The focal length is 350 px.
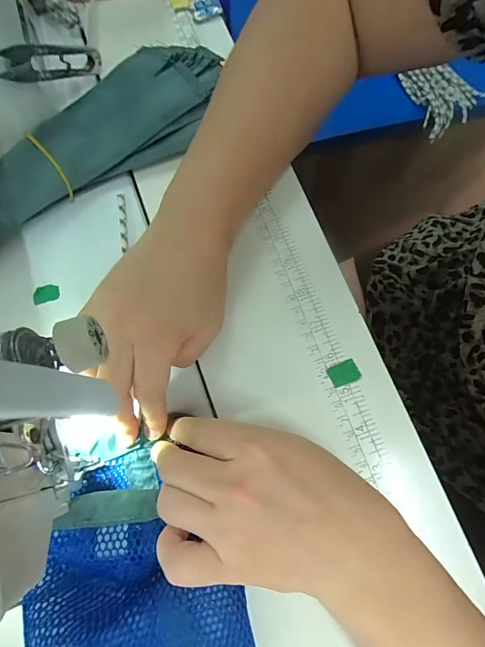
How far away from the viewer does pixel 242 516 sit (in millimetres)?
159

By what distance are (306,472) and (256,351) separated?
9.4 cm

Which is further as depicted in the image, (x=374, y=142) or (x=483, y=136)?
(x=483, y=136)

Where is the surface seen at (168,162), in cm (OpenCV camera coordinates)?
(-5.9, -12.9, 29.2)

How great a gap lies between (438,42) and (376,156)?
32.6cm

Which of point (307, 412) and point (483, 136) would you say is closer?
point (307, 412)

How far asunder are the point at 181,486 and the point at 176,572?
3.7 centimetres

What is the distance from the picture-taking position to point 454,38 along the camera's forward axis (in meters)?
0.22

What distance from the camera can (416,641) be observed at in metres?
0.14

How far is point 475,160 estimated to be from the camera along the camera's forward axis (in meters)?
0.61

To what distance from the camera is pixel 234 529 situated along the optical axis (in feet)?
0.52

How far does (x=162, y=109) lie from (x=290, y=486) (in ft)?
0.95

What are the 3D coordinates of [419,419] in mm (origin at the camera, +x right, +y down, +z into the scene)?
(229, 125, 447)

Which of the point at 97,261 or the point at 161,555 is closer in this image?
the point at 161,555

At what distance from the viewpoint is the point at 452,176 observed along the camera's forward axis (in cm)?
62.8

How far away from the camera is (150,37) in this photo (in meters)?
0.33

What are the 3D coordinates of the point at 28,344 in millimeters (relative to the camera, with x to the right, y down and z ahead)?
(-75, 8, 125)

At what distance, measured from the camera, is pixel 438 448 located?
1.350 ft

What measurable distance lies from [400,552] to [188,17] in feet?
1.47

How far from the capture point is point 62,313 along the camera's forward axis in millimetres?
264

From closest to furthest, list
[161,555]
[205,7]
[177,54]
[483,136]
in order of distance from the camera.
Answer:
[161,555] → [177,54] → [205,7] → [483,136]

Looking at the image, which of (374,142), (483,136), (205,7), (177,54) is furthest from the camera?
(483,136)

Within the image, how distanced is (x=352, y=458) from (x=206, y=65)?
323 mm
